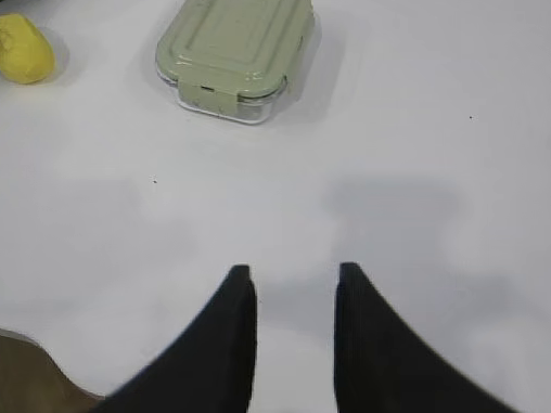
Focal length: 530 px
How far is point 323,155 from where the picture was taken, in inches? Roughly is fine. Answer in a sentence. Measured from the camera, point 323,155 is 17 in away.
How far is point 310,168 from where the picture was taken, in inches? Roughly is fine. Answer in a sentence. Measured from the camera, point 310,168 is 17 in away.
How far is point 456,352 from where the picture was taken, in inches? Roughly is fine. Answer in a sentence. Measured from the camera, point 456,352 is 14 in away.
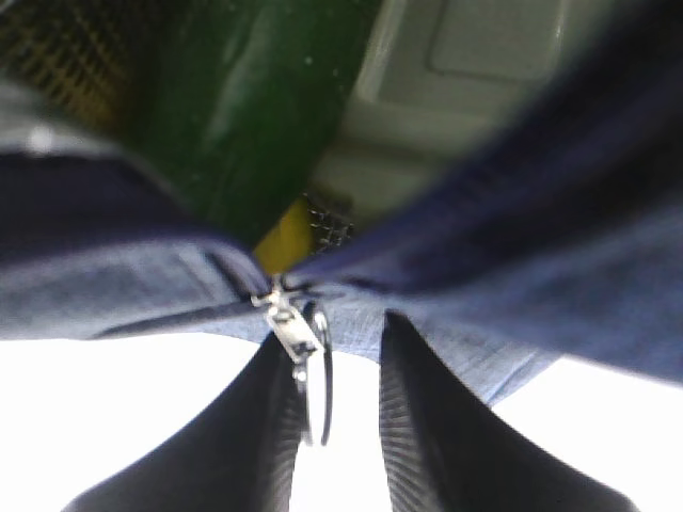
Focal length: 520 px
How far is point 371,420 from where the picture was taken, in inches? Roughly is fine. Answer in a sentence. Measured from the camera, point 371,420 is 7 in away.
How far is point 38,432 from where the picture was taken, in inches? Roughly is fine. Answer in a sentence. Measured from the camera, point 38,432 is 8 in away.
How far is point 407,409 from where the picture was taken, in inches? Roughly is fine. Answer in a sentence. Measured from the camera, point 407,409 is 3 in away.
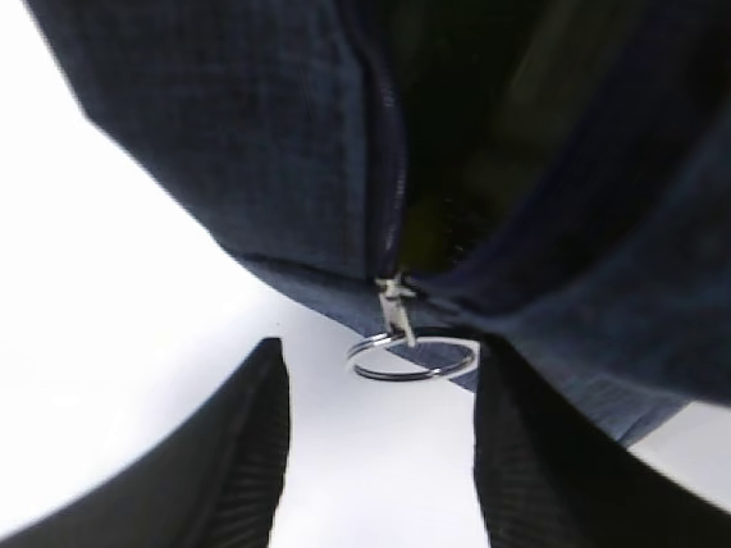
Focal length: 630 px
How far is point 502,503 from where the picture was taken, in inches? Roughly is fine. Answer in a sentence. Measured from the camera, point 502,503 is 4 in away.
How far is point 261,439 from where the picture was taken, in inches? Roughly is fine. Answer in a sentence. Measured from the camera, point 261,439 is 4 in away.
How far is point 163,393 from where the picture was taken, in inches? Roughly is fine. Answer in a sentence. Measured from the camera, point 163,393 is 9 in away.
